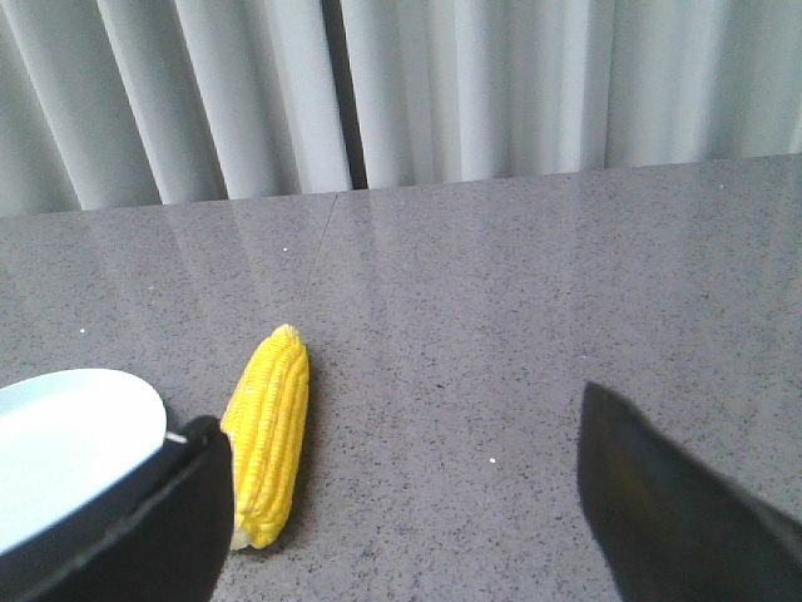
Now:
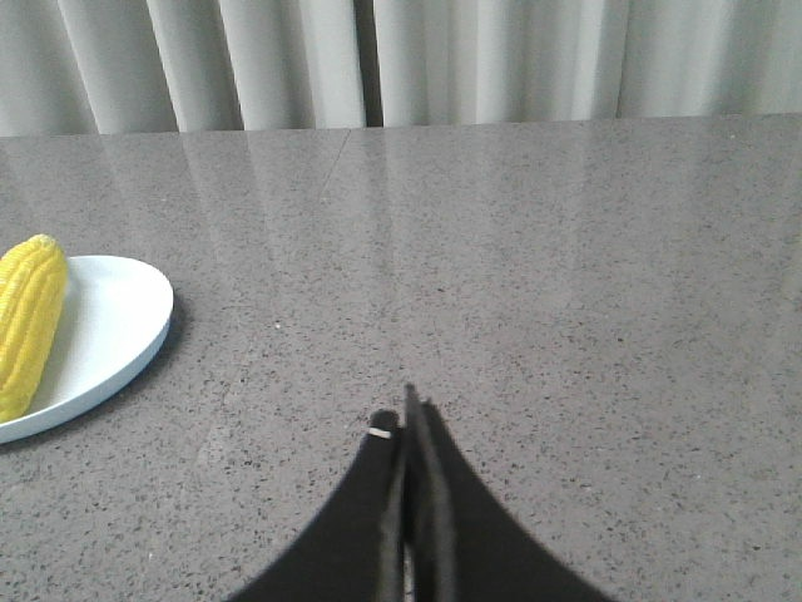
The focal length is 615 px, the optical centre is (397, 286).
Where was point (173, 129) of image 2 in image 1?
[157, 202]
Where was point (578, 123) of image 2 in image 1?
[565, 177]
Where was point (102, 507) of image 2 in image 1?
out of view
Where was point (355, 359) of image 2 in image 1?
[357, 478]
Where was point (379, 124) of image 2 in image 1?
[364, 187]
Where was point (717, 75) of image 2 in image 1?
[701, 123]
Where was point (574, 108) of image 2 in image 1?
[561, 161]
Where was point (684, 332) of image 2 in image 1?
[693, 429]
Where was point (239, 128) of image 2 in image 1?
[224, 197]
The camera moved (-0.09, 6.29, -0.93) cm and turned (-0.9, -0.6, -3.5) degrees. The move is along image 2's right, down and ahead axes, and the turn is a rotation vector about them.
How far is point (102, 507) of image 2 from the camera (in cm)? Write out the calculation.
Match in image 1: out of view, so can't triangulate
Depth ≈ 30.5 cm
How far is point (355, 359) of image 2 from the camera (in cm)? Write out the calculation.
Match in image 1: (357, 478)
Lens distortion: small
Corrected for the turn = (357, 478) rotated by (0.9, 0.6, 3.5) degrees = (352, 465)
Shift in y = 465 - 359 = 106 px
Pixels from centre = 465 - 286 = 179 px
Depth = (focal length * move down - pixels from centre * move ahead) / shift = (615 * 6.29 - 179 * (-0.93)) / 106 = (3868.35 - (-166.47)) / 106 = 4034.82 / 106 = 38.1 cm
